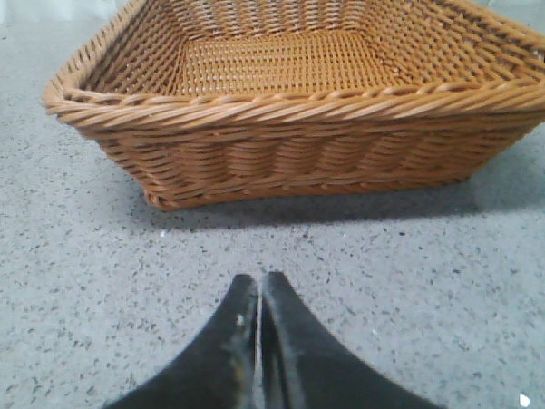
Tell me the along-axis distance from the gripper's tips to the brown wicker basket at (300, 136).
Answer:
Approx. 0.090 m.
so is the brown wicker basket at (300, 136) left of the tool tip or what
Answer:
No.
What's the image-vertical offset of the brown wicker basket at (300, 136) from the gripper's line in the wrist camera?
Answer:
Up 0.030 m.
